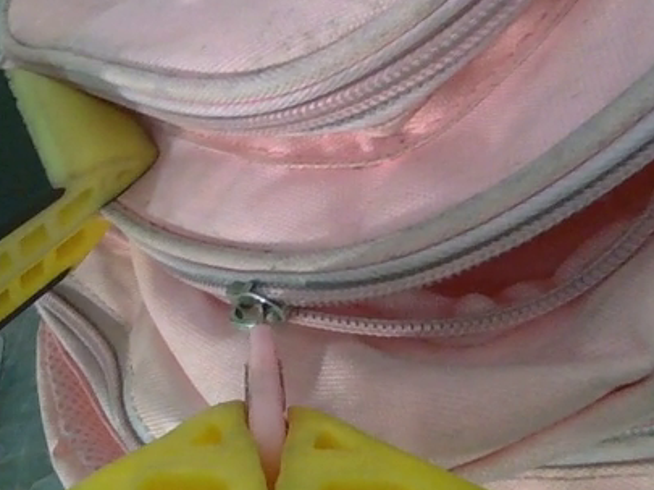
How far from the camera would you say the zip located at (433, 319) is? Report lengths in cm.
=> About 12.4 cm
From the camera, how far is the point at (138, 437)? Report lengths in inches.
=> About 6.1 in
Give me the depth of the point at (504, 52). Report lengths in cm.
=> About 10.3 cm
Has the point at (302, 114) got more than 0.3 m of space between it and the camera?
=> No
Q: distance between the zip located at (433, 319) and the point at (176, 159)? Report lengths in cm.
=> About 6.9 cm
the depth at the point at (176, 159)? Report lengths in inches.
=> About 5.7 in
